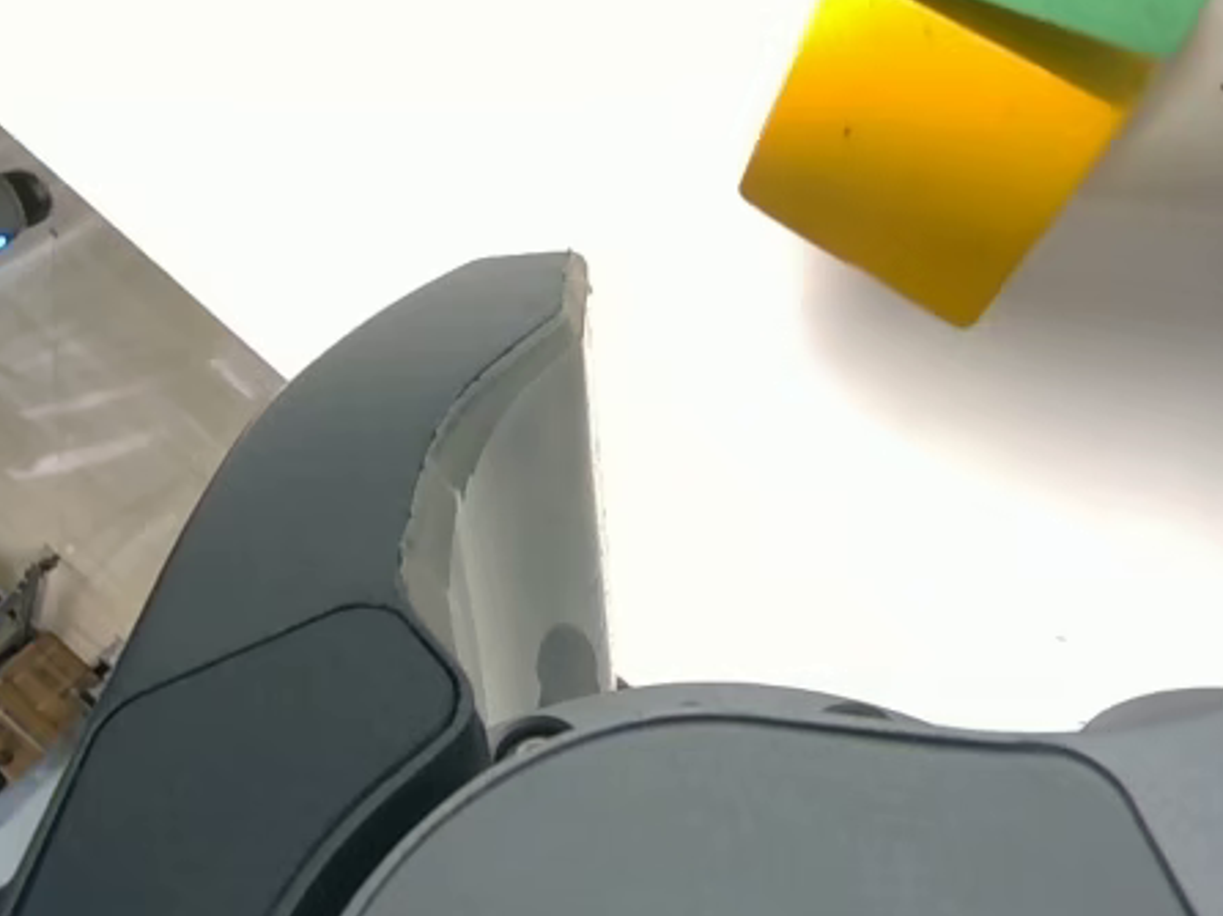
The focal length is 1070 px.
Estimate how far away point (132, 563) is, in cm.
340.6
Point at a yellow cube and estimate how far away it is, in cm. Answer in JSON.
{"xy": [941, 119], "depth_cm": 13.5}
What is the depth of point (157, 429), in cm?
265.5
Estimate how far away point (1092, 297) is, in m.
0.183
